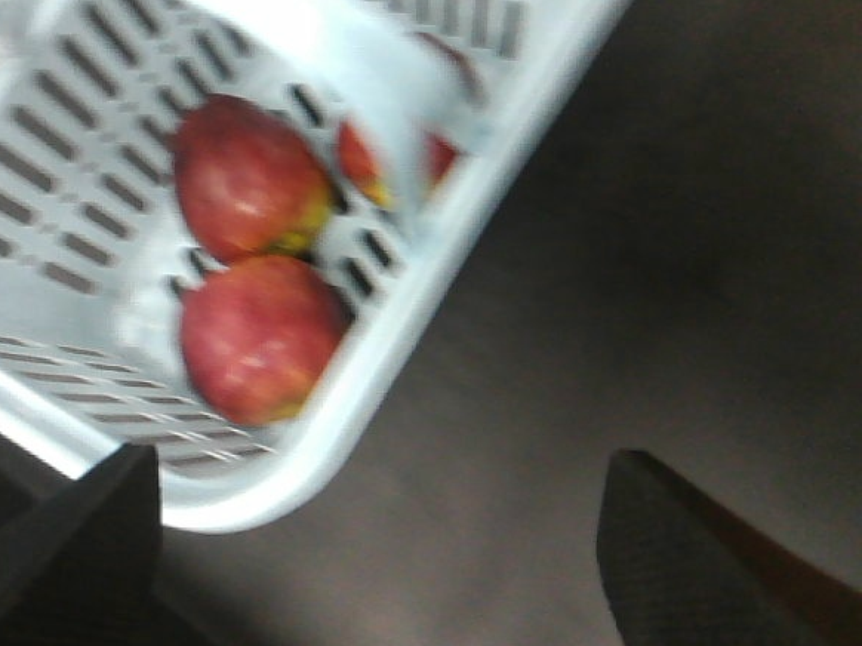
Operator: how far left or right do the fingers have to go to be in line with the basket at pixel (54, 245)
1. right by 5.8 in
2. left by 5.8 in
Robot: 2
Operator: Whether the apple at pixel (264, 325) is to the gripper's right.
1. Yes
2. No
Robot: 2
Operator: In the direction the gripper is pointing, how far off is the basket at pixel (54, 245)?
1. 17.3 in
2. 8.5 in
Robot: 2
